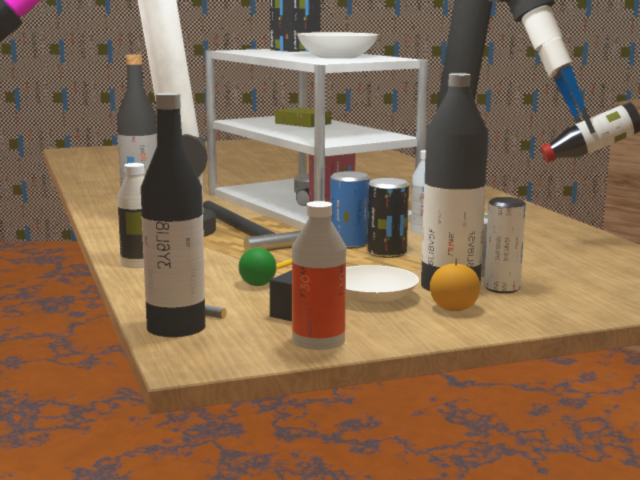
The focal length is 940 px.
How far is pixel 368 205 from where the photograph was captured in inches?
60.78

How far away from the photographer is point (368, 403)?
2762 millimetres

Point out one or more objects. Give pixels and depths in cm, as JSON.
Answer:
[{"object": "box", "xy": [299, 117], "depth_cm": 188.7}, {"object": "hammer", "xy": [253, 230], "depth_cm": 163.5}]

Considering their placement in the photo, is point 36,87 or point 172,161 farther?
point 36,87

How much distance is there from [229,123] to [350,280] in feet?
2.18

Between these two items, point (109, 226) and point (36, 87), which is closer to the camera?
point (109, 226)

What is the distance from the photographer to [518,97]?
4377 mm

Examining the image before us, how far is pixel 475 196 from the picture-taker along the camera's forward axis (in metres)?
1.33

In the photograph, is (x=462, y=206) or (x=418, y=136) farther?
(x=418, y=136)

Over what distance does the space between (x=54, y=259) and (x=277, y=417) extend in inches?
75.57

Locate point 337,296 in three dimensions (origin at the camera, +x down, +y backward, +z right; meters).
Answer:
(0.068, -1.138, 0.021)

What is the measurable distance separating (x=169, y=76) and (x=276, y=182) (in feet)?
1.70

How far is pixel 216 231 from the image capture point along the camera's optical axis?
1703 mm

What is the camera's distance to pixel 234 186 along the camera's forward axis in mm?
2019

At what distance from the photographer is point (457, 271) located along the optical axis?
126.4cm

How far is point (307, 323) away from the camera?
3.743 feet

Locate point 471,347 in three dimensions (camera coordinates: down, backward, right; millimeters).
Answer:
(133, -1160, 187)

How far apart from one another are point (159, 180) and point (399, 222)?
0.51 metres
